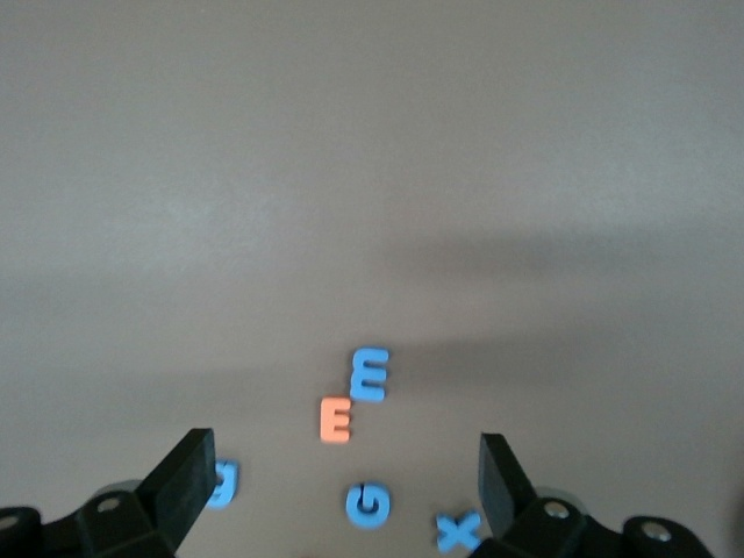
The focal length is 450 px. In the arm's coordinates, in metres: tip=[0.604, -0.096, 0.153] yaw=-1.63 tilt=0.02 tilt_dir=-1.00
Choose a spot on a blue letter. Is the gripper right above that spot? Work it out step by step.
Blue letter: at (363, 372)
Spot straight below the gripper: (358, 355)
Error right in the picture: about 0.004 m
Error up in the picture: about -0.012 m
Picture right, in the arm's axes = (cos(yaw), sin(yaw)) = (cos(-1.63), sin(-1.63)) = (-0.059, -0.998)
Picture up, in the arm's axes = (-sin(yaw), cos(yaw)) = (0.998, -0.059)
Move = error right * picture right + error up * picture up = 0.004 * (-0.059, -0.998) + (-0.012) * (0.998, -0.059) = (-0.012, -0.003) m
New position = tip + move = (0.604, -0.096) + (-0.012, -0.003) = (0.592, -0.099) m
Distance to move = sqrt((-0.012)^2 + (-0.003)^2) = 0.012 m
Lined up (within 0.02 m)? 0.012 < 0.02, so yes
